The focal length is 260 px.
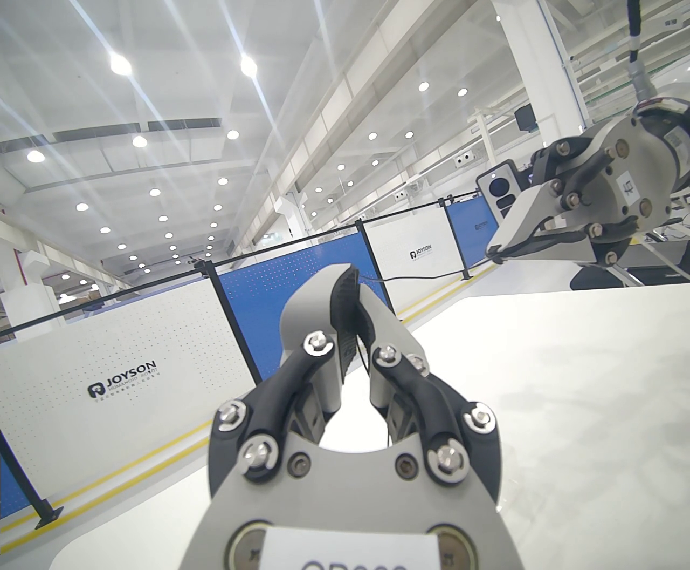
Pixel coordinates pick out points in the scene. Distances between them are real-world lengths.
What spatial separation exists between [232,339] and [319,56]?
467.6cm

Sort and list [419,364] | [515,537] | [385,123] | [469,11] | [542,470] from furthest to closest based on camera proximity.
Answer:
[385,123] → [469,11] → [542,470] → [515,537] → [419,364]

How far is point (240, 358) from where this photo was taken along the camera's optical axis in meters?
1.989

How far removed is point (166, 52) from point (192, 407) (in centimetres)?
426.7

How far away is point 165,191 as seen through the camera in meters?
5.045

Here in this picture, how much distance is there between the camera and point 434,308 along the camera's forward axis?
2910 mm

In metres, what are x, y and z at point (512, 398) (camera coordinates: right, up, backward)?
(0.210, -0.147, -0.329)

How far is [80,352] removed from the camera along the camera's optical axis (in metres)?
1.517

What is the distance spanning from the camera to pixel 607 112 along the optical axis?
393.7 cm

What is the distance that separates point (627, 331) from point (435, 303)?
2.715 m

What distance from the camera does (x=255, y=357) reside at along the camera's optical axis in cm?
202.5

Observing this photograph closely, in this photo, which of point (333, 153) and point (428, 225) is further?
point (333, 153)

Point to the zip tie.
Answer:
(426, 277)

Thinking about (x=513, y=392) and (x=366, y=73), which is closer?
(x=513, y=392)

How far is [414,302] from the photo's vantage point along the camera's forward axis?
10.081ft

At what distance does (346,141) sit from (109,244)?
5.607 meters

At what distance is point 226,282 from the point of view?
1.957m

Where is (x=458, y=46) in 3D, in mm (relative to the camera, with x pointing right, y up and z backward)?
(1828, 4101, -4158)
